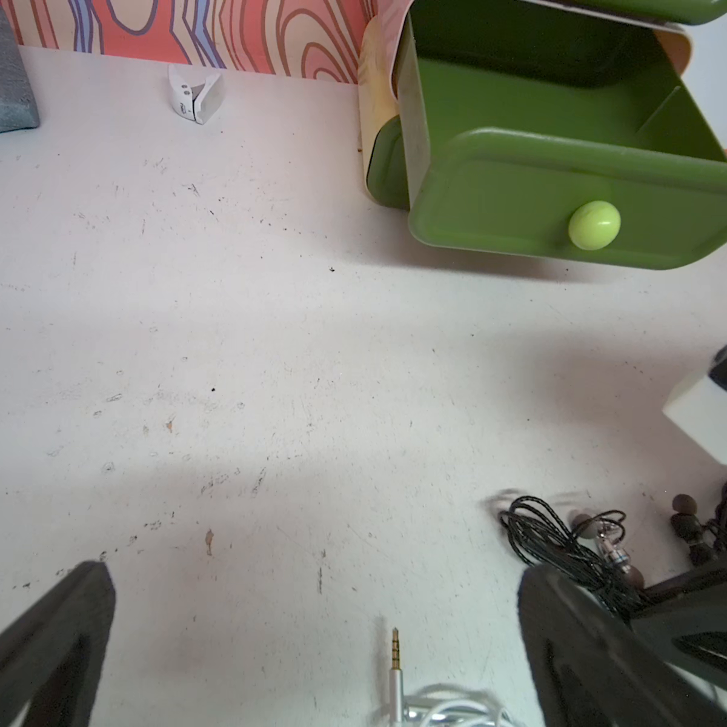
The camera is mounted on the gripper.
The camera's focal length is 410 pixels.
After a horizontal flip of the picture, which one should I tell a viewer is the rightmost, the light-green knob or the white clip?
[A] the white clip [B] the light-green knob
A
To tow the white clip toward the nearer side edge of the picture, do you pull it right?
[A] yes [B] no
B
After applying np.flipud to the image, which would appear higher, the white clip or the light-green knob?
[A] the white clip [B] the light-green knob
B
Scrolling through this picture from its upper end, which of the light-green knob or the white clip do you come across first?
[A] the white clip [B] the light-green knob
A
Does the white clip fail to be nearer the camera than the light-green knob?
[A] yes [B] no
A
